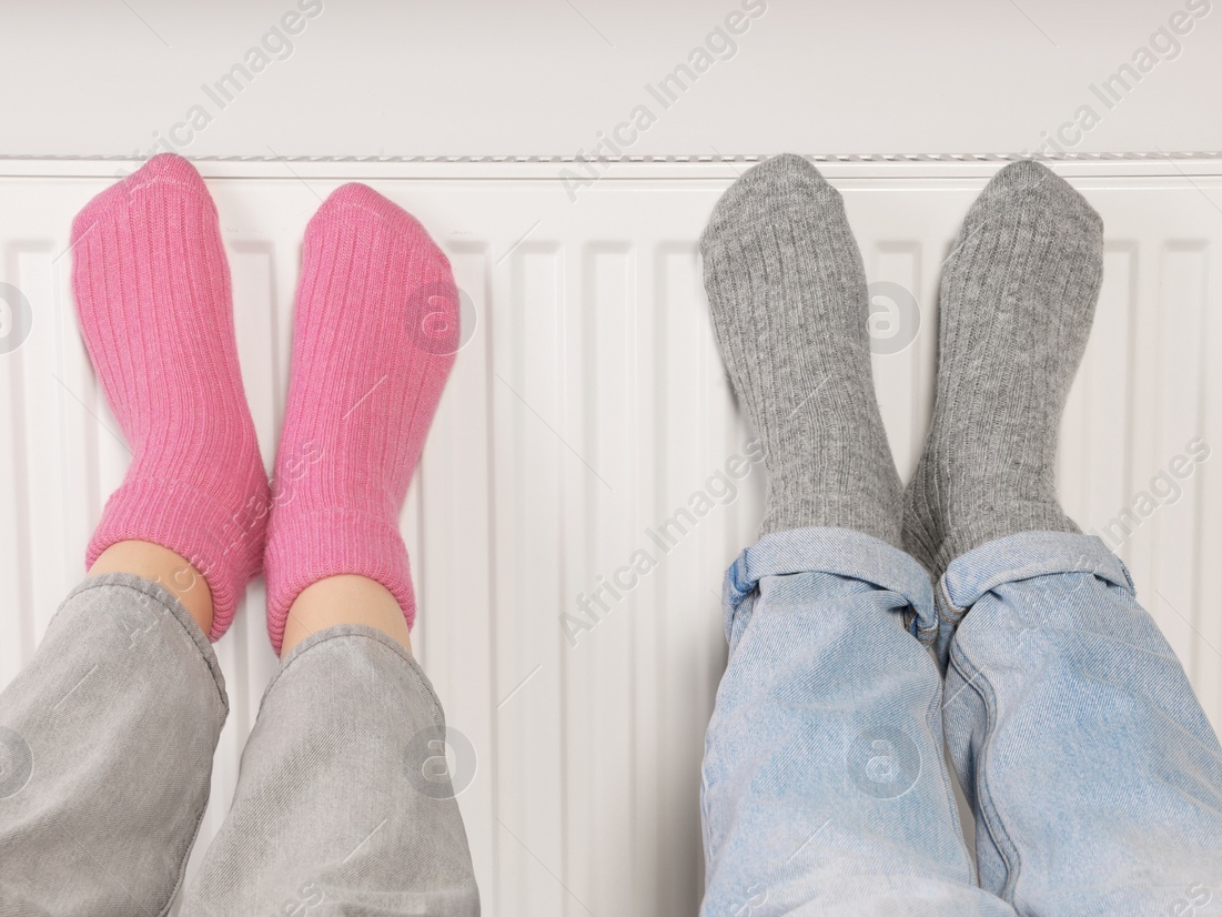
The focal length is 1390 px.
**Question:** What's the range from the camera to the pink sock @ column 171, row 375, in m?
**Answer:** approx. 0.741 metres

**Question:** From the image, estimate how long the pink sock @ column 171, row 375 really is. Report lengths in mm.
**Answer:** approx. 250 millimetres

